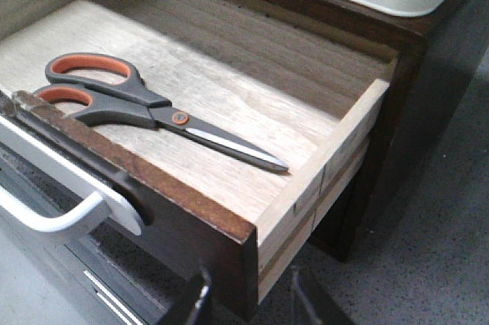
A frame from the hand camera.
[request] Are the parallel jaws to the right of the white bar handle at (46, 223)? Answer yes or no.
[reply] yes
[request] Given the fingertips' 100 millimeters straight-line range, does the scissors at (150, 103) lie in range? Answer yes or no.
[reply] no
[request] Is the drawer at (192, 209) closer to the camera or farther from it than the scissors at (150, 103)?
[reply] closer
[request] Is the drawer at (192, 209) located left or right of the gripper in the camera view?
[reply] left
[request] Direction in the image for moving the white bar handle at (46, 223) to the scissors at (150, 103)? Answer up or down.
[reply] up
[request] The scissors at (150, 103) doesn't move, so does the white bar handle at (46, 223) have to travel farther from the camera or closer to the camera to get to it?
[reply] farther
